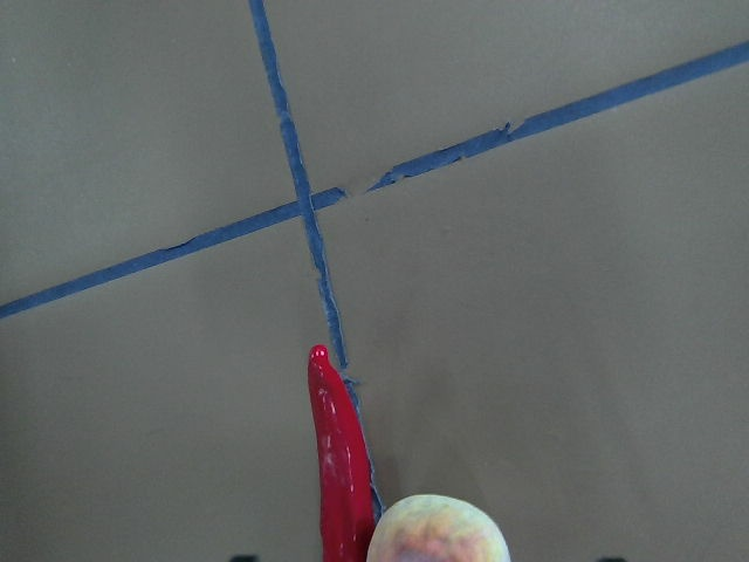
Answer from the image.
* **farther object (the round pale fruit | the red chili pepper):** The red chili pepper
